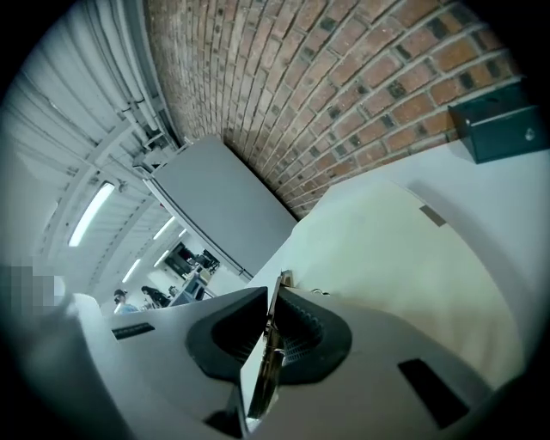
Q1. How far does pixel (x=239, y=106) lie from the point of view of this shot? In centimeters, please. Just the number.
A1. 51.3

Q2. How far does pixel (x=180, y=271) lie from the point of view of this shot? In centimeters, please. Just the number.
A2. 355.9

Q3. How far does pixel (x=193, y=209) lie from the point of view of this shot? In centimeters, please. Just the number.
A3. 68.4

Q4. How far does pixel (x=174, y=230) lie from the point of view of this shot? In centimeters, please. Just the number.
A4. 335.3

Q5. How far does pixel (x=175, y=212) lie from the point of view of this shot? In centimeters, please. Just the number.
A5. 64.6

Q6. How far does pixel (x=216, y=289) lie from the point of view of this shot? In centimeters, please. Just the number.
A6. 298.3

